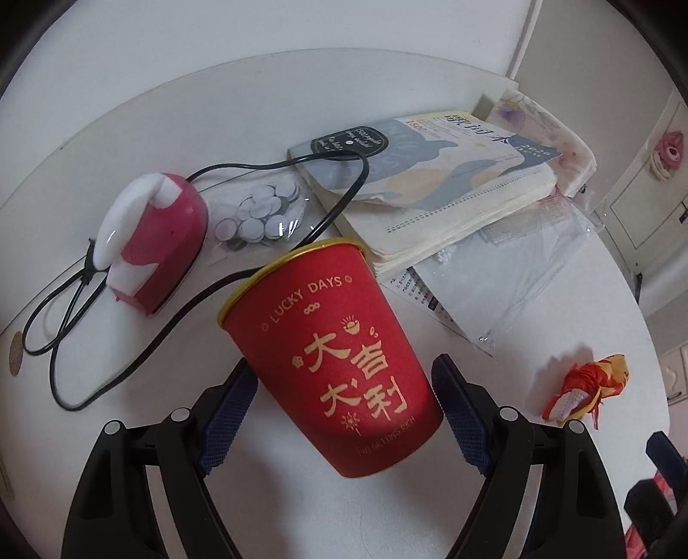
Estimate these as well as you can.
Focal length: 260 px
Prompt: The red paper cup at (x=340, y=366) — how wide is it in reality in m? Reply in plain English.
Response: roughly 0.055 meters

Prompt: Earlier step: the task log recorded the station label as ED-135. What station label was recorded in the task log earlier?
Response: The recorded station label was ED-135.

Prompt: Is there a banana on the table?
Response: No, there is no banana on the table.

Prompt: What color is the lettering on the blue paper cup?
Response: The cup is red; its lettering is gold.

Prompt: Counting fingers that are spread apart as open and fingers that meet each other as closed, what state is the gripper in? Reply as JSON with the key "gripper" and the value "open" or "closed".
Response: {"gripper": "open"}

